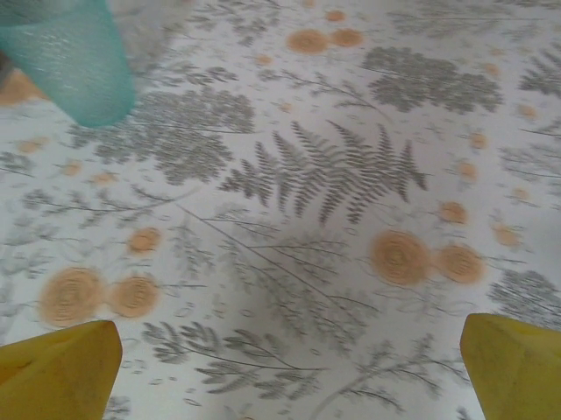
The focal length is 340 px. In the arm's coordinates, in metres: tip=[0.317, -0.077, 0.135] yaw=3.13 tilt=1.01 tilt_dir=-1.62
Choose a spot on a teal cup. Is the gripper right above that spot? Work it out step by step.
Teal cup: pixel (66, 57)
Spot straight below the gripper: (281, 379)
Gap right in the picture ~ -0.142 m
Gap up in the picture ~ 0.184 m
Picture right, in the arm's axes = (cos(yaw), sin(yaw)) = (cos(3.13), sin(3.13)) = (-1.000, 0.012)
Picture up, in the arm's axes = (-sin(yaw), cos(yaw)) = (-0.012, -1.000)
Move = gap right * picture right + gap up * picture up = -0.142 * (-1.000, 0.012) + 0.184 * (-0.012, -1.000) = (0.140, -0.186) m
Target = tip + move = (0.317, -0.077) + (0.140, -0.186) = (0.457, -0.263) m
Distance to move = sqrt(0.140**2 + (-0.186)**2) = 0.233 m
Lined up (within 0.02 m)? 0.233 >= 0.02, so no
